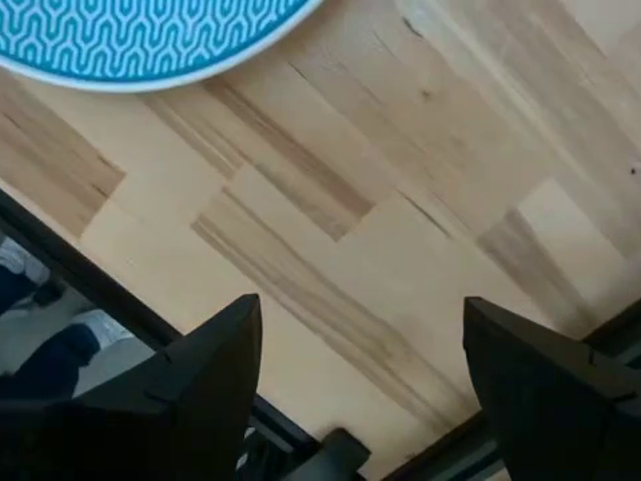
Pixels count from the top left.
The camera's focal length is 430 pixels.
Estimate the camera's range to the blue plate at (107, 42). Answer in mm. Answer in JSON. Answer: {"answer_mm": 159}
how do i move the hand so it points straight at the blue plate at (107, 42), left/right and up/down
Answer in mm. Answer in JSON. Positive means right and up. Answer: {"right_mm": -92, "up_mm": 70}
